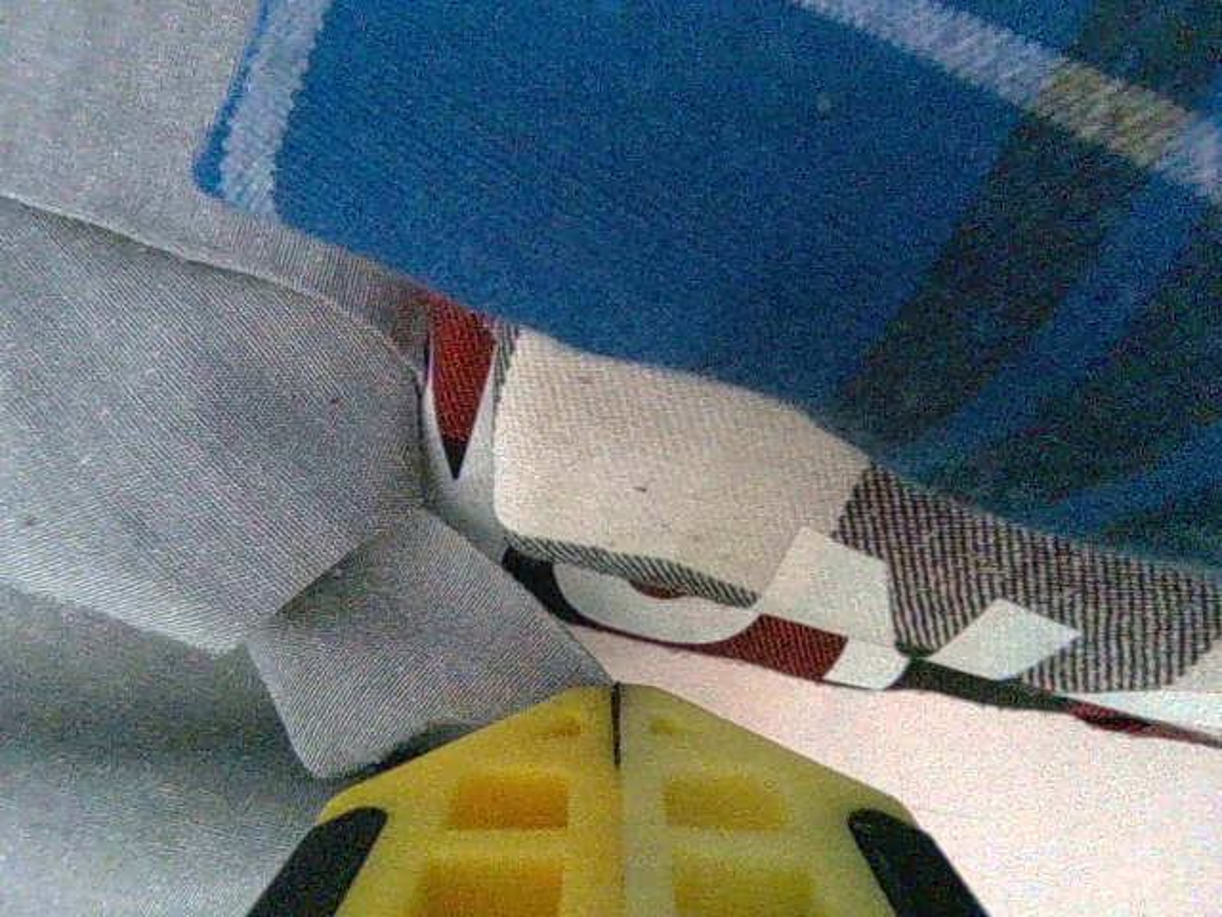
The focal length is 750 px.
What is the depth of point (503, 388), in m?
0.08
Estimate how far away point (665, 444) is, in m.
0.08
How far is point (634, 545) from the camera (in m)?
0.08
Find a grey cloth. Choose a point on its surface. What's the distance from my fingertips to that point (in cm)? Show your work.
Where the fingertips would meet: at (618, 727), depth ≈ 9.4 cm
Grey cloth: at (417, 639), depth ≈ 9.7 cm
Ahead = object depth - fingertip depth = 9.7 - 9.4 = 0.3 cm
Right of the fingertips ≈ -2.6 cm
Down from the fingertips ≈ -1.0 cm
Distance = √(ahead² + right² + down²) = √(0.3² + (-2.6)² + (-1.0)²) = 2.8 cm
